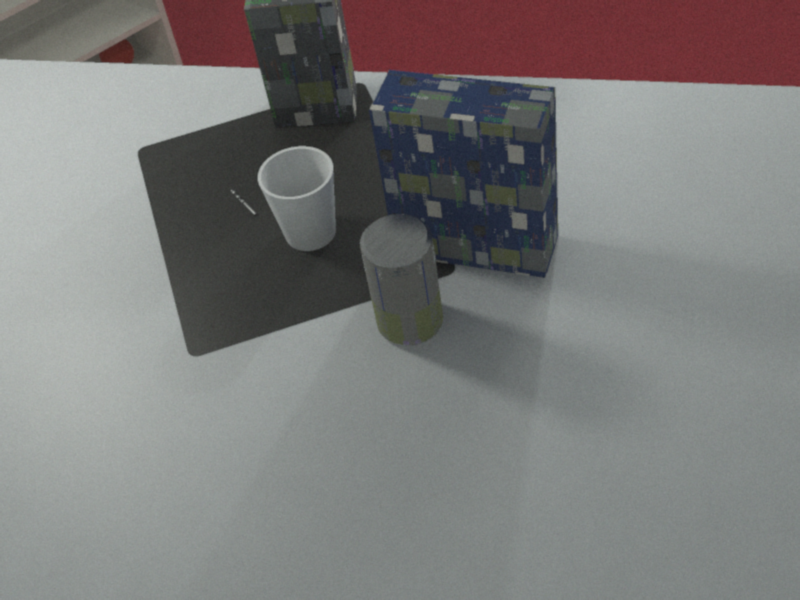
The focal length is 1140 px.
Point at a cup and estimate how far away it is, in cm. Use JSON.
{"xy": [303, 212], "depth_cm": 115.4}
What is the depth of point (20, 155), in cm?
137.0
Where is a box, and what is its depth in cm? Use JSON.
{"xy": [472, 166], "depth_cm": 105.6}
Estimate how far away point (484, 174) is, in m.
1.059
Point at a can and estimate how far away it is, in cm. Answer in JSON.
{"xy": [402, 279], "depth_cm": 103.2}
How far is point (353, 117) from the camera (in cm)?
133.1
